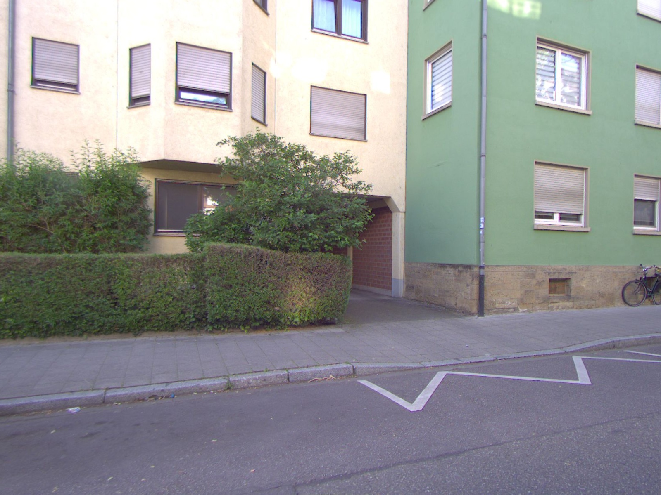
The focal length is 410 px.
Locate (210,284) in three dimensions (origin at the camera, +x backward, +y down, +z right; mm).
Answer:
(-6795, 599, -2007)

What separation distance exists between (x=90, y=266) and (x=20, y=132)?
445 cm

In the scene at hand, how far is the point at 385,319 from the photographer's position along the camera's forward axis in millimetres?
8473

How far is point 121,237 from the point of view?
758 centimetres

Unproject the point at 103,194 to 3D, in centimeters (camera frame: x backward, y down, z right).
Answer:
(-740, -92, -412)

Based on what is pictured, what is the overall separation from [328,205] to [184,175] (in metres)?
4.19

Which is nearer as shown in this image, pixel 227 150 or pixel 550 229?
pixel 227 150

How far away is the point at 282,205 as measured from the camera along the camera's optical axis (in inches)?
290

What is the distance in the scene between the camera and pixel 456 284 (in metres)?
9.81

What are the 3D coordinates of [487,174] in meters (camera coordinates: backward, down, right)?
(-9.57, -1.64, 3.70)

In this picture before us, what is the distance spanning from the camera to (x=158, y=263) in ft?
22.1

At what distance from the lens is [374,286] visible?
13.3 meters

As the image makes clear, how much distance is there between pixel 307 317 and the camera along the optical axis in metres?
7.58

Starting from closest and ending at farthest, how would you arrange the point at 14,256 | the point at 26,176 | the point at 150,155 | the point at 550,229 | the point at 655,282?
1. the point at 14,256
2. the point at 26,176
3. the point at 150,155
4. the point at 550,229
5. the point at 655,282

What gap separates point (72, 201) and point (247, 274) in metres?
3.41

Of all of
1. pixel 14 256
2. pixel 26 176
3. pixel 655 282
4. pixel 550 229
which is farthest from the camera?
pixel 655 282

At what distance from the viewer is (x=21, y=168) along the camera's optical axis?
738 centimetres

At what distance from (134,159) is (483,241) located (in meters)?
7.97

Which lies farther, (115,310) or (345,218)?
(345,218)

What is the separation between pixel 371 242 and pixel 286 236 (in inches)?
254

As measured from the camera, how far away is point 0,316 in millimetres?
6024

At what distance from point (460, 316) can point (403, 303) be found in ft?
6.10

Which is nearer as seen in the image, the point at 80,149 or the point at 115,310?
the point at 115,310
